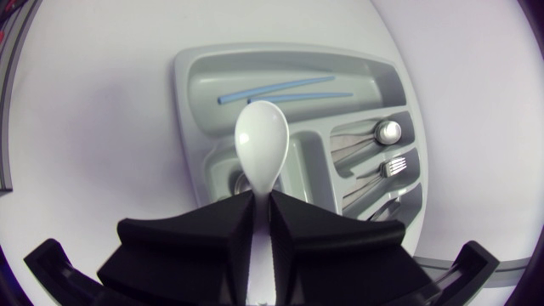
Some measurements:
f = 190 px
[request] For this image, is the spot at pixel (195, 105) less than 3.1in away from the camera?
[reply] no
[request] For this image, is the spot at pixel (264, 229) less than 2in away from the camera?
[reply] no
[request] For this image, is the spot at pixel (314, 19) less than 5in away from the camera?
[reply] no
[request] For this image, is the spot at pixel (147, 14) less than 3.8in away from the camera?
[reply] no
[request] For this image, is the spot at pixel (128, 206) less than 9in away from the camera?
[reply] yes
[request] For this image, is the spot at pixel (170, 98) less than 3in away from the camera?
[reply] no
